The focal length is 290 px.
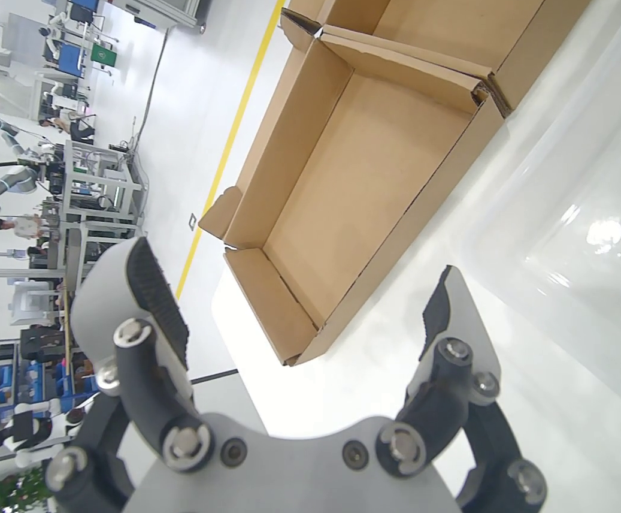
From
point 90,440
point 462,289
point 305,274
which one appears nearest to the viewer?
point 90,440

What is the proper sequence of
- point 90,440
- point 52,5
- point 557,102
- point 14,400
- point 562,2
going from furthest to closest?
point 52,5
point 14,400
point 557,102
point 562,2
point 90,440

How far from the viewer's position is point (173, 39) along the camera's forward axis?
286.3cm

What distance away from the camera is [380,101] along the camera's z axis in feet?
1.08

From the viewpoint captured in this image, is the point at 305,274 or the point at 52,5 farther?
the point at 52,5

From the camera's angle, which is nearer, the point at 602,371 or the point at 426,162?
the point at 602,371

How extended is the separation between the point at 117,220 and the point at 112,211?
162mm

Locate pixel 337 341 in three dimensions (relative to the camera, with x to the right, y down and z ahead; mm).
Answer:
(33, 106, 358)

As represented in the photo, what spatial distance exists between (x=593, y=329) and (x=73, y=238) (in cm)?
411.0

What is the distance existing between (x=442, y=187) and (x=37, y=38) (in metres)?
7.22

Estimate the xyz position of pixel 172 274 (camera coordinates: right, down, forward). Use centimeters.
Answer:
(-132.9, 17.1, 268.1)

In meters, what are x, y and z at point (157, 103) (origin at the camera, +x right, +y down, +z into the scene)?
(-1.779, -1.780, 3.139)

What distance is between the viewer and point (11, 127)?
3.13 m

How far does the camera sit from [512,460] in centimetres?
6.6

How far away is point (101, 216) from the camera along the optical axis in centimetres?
325.3

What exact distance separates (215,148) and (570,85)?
228.7 cm

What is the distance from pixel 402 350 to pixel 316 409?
154 millimetres

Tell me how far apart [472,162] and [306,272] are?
0.23m

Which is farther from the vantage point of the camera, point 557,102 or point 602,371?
point 557,102

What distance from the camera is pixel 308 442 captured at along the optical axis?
0.199ft

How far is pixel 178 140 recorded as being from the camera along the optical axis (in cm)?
267.7

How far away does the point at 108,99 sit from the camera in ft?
15.34

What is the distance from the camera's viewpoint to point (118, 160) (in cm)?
363.7
